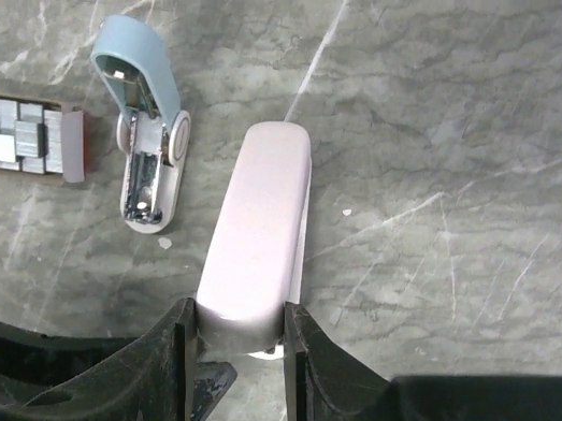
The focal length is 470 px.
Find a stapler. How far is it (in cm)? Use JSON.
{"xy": [131, 64], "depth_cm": 16.3}
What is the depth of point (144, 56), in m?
0.16
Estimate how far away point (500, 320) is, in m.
0.24
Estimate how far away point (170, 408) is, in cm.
10.9
